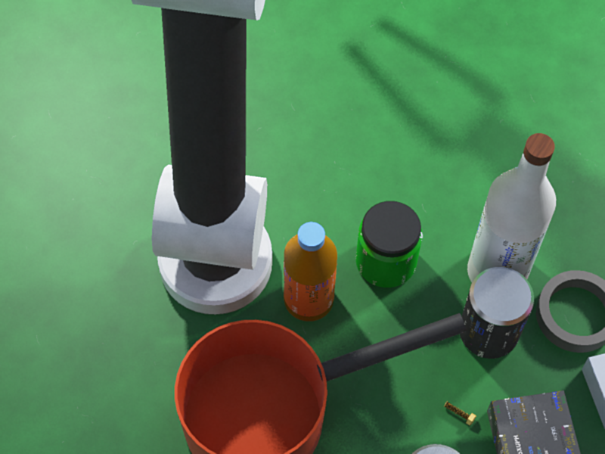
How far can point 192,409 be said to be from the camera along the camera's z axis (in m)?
1.500

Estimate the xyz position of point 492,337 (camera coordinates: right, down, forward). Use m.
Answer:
(0.221, 0.128, 1.476)

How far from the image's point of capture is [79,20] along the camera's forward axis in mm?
1764

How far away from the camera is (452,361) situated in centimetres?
153.7

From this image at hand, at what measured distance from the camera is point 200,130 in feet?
4.276

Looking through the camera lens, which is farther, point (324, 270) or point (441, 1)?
point (441, 1)

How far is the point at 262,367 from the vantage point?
152.6 cm

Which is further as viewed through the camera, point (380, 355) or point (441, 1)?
point (441, 1)

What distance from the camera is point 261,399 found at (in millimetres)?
1507

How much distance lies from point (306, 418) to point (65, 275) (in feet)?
1.158

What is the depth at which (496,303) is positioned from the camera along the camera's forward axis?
57.16 inches

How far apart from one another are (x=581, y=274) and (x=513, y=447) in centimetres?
24.8

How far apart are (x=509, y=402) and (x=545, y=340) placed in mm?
116

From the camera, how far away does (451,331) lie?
4.679ft

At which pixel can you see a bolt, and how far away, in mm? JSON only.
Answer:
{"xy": [460, 413], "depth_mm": 1497}

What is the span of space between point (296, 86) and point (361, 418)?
476 millimetres

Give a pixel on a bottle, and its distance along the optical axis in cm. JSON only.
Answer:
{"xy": [516, 213], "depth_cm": 140.0}

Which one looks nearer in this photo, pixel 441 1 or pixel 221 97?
pixel 221 97

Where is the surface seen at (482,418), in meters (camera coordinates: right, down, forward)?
(0.213, 0.226, 1.504)
